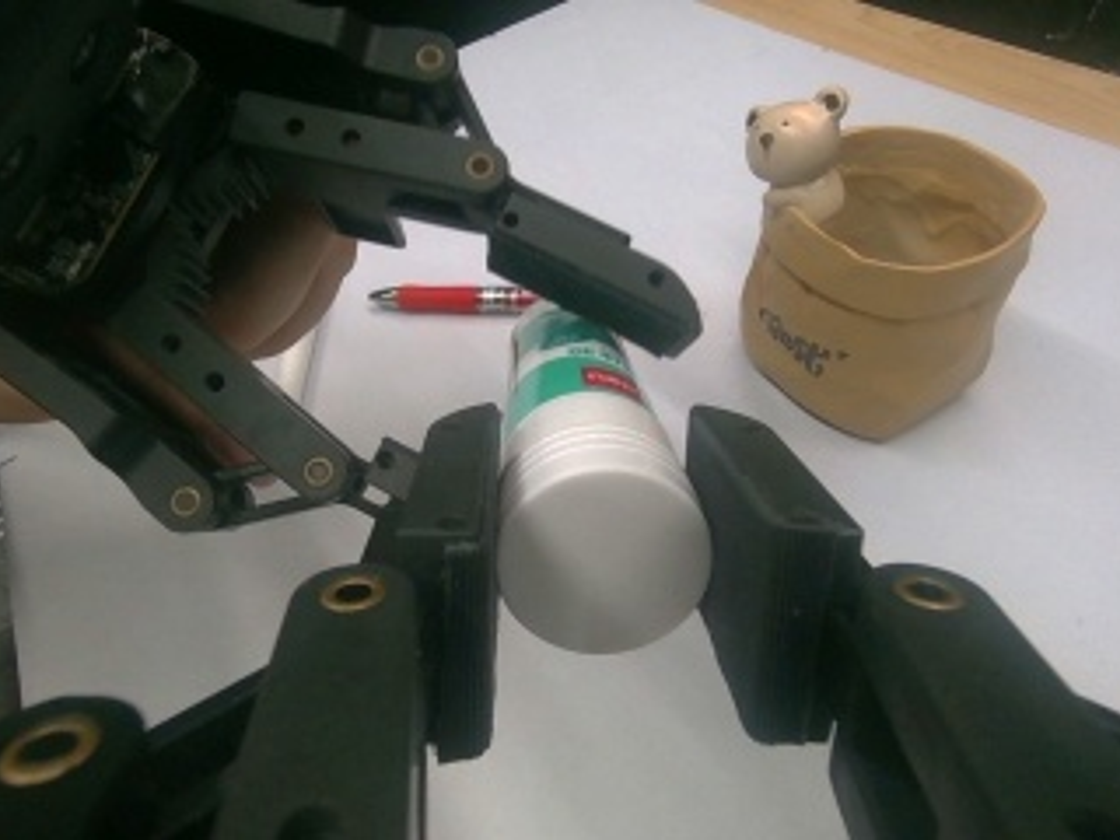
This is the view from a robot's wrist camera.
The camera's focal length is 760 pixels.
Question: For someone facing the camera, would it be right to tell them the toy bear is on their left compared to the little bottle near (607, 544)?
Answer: yes

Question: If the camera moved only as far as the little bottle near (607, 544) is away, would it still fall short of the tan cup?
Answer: yes

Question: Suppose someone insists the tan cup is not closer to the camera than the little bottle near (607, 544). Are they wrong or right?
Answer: right

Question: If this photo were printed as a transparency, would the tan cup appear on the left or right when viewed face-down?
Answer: left

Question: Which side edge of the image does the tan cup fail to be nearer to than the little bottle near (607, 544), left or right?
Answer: left

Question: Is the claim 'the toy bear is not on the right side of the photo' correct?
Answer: no

